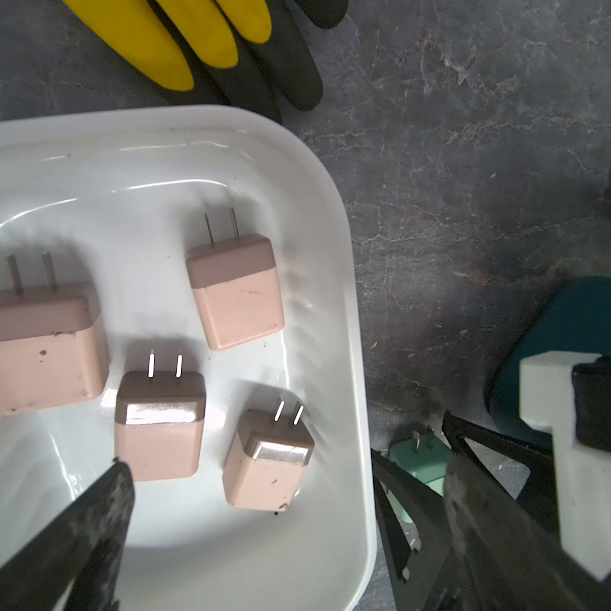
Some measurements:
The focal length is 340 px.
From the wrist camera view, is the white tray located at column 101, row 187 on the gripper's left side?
yep
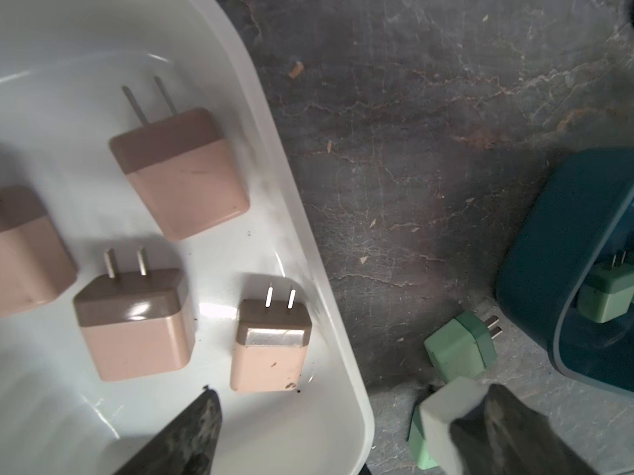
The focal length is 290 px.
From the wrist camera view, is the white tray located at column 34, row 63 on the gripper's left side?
yep
